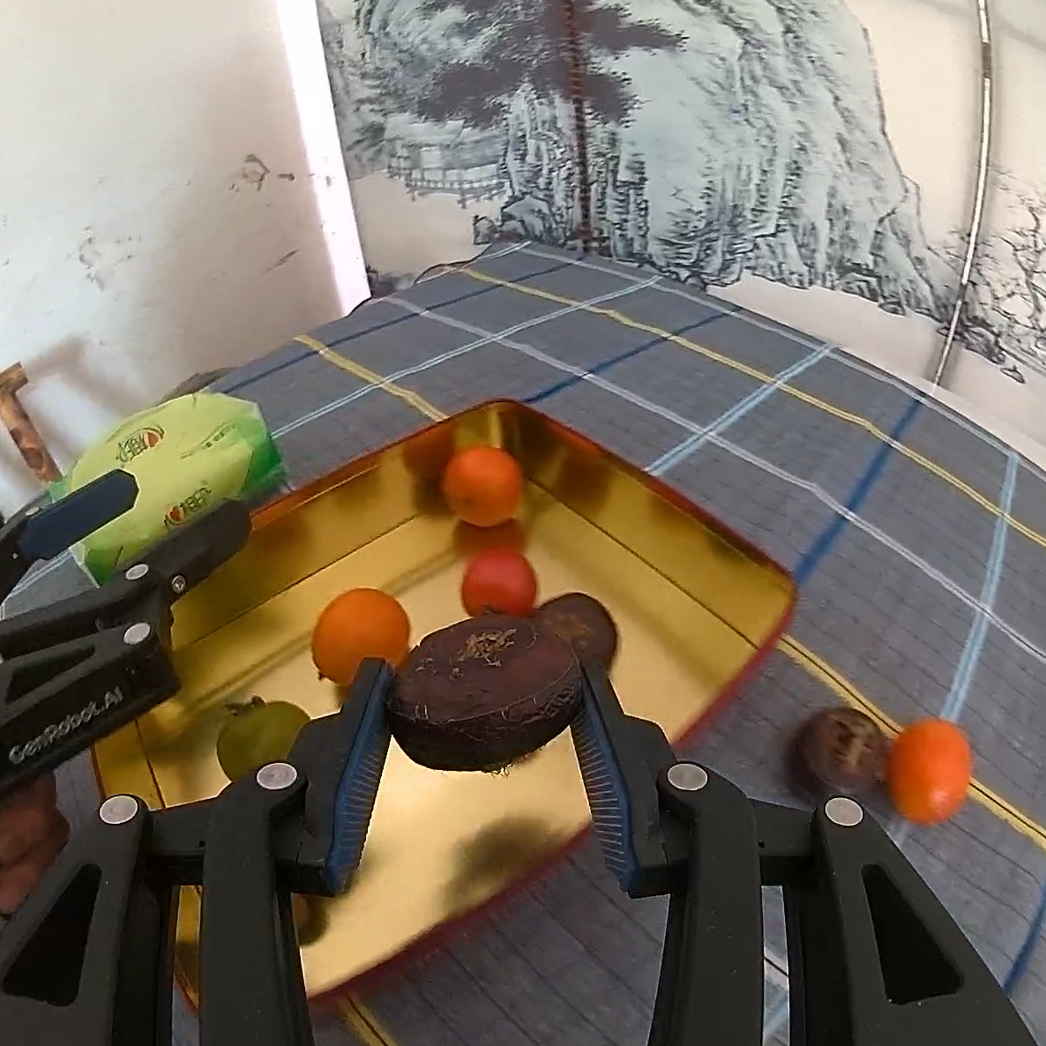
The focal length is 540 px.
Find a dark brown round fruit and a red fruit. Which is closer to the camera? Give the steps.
Dark brown round fruit: at (486, 679), depth ~ 10.2 cm
Red fruit: at (499, 582), depth ~ 21.3 cm
Compare the depths: 10.2 < 21.3
Answer: dark brown round fruit
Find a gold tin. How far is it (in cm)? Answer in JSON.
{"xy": [653, 542], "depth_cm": 23.3}
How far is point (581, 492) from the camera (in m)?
0.260
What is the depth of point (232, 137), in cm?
71.1
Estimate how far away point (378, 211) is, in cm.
85.3
